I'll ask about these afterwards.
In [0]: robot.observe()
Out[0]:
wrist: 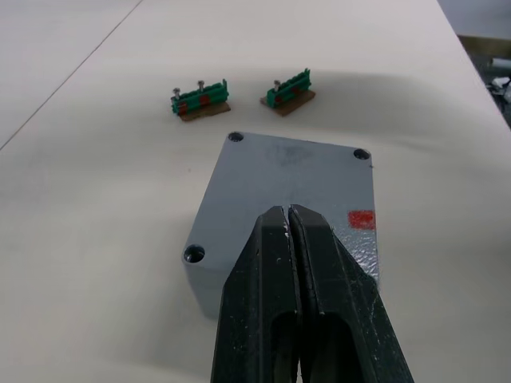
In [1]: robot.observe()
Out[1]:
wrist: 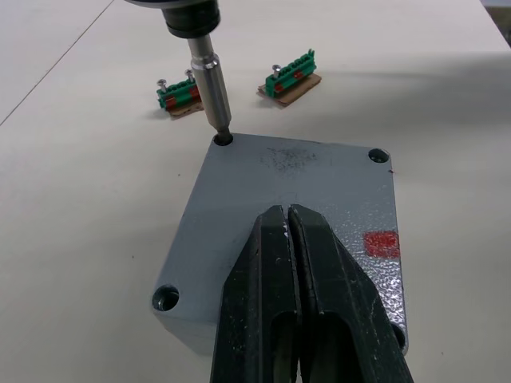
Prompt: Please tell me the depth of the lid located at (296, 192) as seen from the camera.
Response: 11.0cm.

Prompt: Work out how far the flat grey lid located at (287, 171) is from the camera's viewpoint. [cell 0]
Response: 14.3cm.

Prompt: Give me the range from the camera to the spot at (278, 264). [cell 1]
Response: 6.9cm.

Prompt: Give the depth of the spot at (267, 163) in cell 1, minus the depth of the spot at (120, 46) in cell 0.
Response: -21.7cm.

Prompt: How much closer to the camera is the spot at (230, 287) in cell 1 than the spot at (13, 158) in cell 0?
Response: 15.7cm.

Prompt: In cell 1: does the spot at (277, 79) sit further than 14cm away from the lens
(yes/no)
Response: Yes.

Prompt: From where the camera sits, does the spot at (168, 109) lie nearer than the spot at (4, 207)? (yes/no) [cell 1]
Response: No.

